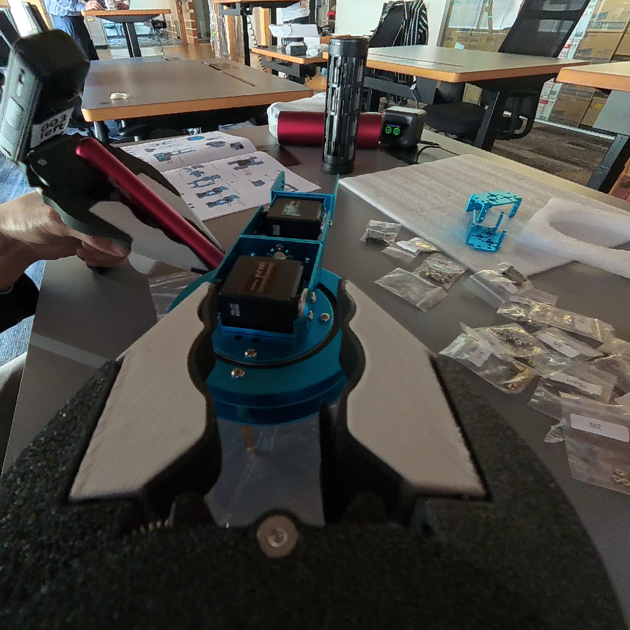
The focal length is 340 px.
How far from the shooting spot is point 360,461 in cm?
7.0

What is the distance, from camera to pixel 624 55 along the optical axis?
3.33 metres

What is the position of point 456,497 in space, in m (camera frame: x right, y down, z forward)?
(0.025, 0.033, 0.064)

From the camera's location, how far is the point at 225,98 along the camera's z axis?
42.86 inches

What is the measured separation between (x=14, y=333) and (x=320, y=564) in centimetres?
173.9

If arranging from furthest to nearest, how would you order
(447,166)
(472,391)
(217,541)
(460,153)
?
(460,153), (447,166), (472,391), (217,541)

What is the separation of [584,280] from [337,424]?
1.341 ft

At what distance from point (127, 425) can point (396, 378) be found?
0.208 feet

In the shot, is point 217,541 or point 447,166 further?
point 447,166

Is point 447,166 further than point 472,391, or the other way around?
point 447,166

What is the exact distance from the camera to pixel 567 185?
58.0 centimetres

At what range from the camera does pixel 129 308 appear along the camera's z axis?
0.31 m

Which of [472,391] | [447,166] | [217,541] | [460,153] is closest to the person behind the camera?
[217,541]

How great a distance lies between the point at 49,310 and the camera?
30.7cm

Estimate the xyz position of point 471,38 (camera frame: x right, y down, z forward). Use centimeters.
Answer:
(185.2, -335.7, 441.0)

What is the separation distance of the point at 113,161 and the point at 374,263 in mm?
269

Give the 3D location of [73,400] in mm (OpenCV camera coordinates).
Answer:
(-57, 20, 74)

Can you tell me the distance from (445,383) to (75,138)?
1.100 ft

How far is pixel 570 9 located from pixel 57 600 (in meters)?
2.86

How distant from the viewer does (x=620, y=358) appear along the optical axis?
290 mm

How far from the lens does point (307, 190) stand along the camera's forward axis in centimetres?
54.1

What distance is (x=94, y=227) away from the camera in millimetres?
246
